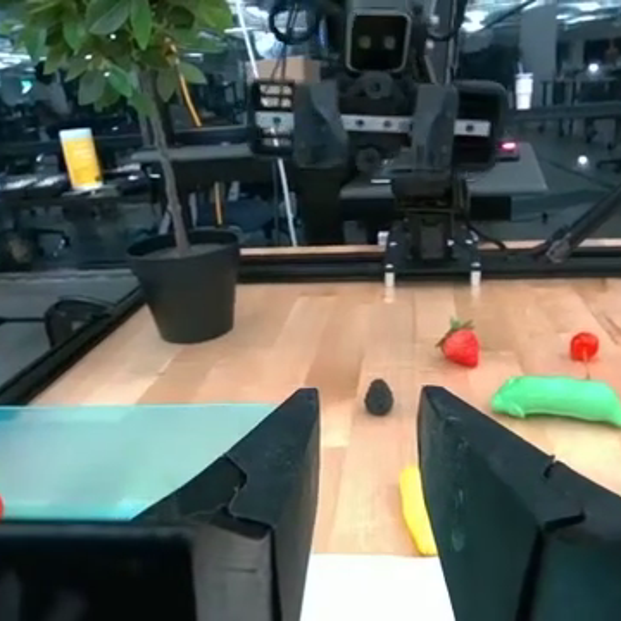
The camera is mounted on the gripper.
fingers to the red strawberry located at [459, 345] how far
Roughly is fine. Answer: The separation between the fingertips and the red strawberry located at [459, 345] measures 41 centimeters.
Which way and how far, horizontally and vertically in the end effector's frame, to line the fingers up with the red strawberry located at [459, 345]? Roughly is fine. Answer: In gripper coordinates, pointing the fingers straight at the red strawberry located at [459, 345] calls for a shift of 11 centimeters right and 14 centimeters down.
